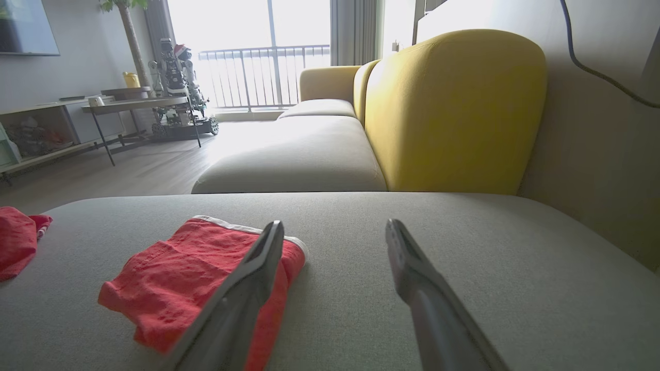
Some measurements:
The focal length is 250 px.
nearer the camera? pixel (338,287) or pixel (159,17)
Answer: pixel (338,287)
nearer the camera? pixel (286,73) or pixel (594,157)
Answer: pixel (594,157)
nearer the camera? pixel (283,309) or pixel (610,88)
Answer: pixel (283,309)
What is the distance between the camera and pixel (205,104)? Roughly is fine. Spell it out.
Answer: one hundred nineteen inches
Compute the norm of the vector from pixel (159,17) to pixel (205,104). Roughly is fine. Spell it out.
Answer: fifty-nine inches
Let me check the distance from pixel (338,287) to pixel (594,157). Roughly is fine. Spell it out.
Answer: twenty-one inches
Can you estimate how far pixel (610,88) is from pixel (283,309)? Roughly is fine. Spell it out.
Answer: twenty-four inches
